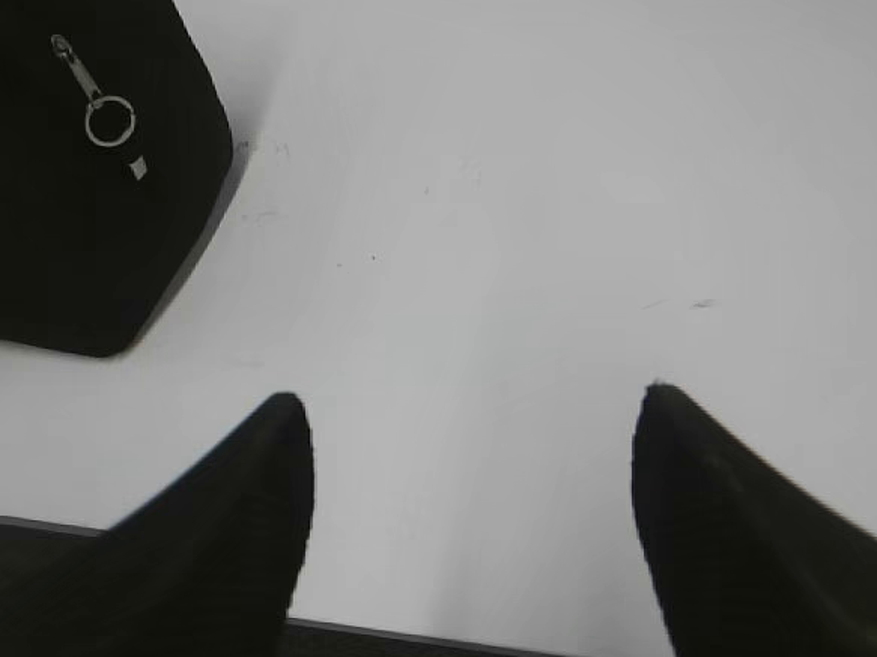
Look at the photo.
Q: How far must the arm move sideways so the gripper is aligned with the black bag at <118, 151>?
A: Left by 6.3 inches
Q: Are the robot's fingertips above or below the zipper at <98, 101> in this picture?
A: Below
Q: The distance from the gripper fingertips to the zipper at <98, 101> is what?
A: Around 11.2 inches
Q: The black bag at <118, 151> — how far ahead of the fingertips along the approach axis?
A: Around 9.6 inches
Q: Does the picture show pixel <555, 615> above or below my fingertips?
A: Below
